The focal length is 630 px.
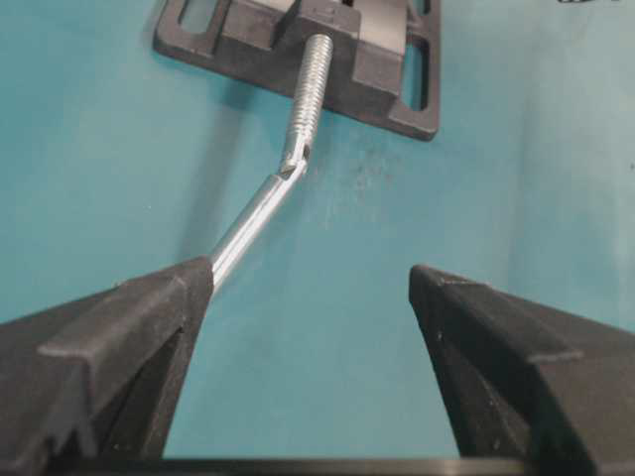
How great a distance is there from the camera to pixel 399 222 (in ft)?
1.08

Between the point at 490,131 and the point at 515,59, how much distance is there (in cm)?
7.9

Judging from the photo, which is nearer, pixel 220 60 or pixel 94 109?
pixel 94 109

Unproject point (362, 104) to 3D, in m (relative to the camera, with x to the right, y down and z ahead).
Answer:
(0.031, -0.071, 0.346)

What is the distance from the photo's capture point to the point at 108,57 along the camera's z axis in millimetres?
322

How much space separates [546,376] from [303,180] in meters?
0.24

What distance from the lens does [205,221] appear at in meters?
0.29

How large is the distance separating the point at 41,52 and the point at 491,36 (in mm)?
294

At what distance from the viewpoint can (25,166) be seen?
277mm

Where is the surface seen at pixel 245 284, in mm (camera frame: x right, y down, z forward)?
(-27, 22, 282)

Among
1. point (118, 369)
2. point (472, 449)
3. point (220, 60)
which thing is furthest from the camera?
point (220, 60)

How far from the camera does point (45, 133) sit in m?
0.29

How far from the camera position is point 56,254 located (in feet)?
0.86

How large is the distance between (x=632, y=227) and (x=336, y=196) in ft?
0.64

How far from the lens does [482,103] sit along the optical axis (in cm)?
39.8

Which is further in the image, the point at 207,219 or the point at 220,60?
the point at 220,60

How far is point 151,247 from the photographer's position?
10.88 inches

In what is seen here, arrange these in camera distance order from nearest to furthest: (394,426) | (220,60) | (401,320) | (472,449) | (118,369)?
(118,369) < (472,449) < (394,426) < (401,320) < (220,60)

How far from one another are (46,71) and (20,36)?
26 millimetres

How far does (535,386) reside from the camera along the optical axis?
0.317 ft

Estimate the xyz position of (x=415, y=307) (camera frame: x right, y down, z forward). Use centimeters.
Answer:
(2.8, 1.9, 16.3)

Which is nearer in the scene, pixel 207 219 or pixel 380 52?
pixel 207 219

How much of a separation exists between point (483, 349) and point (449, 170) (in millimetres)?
254
